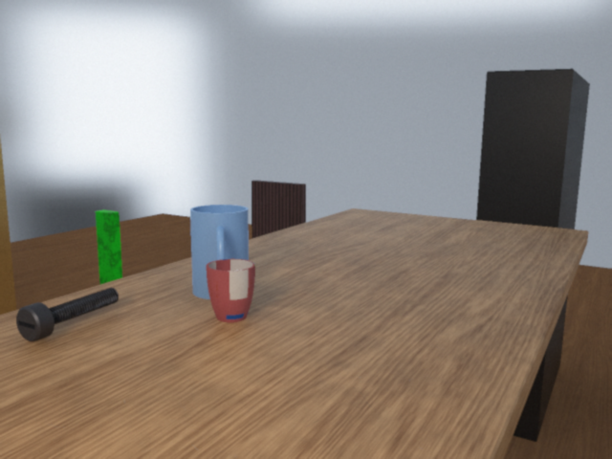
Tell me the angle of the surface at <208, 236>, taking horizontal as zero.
90 deg
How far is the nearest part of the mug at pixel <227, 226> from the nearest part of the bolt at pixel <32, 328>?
102 mm
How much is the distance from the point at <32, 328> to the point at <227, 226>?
249 mm
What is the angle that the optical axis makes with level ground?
11 deg
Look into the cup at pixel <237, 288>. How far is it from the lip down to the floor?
62 mm
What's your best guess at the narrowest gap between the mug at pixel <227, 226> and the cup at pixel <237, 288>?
4 mm
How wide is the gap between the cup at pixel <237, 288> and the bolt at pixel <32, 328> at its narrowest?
114 mm
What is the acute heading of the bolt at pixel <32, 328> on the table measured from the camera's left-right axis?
62 deg
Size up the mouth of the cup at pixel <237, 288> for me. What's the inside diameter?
51 mm
